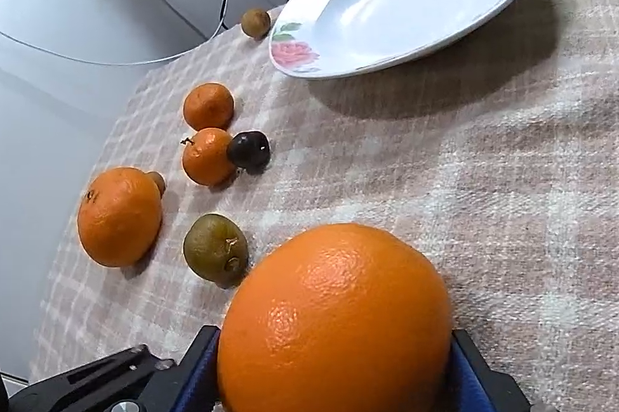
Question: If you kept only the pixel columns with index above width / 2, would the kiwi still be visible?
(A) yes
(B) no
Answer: B

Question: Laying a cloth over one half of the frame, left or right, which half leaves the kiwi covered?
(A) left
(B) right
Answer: A

